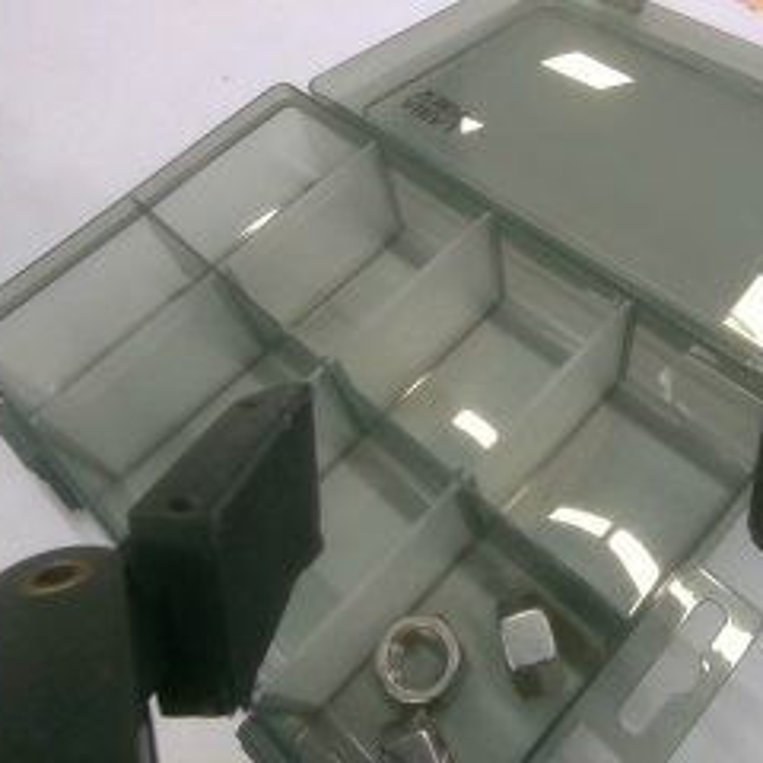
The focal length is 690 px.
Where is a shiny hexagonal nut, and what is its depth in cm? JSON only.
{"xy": [405, 729], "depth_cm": 15.7}
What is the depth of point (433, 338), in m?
0.210
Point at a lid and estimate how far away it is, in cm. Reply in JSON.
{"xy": [761, 189], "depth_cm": 24.0}
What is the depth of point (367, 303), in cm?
23.5
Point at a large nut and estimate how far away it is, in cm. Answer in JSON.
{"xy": [526, 627], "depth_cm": 15.7}
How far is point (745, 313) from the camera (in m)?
0.217
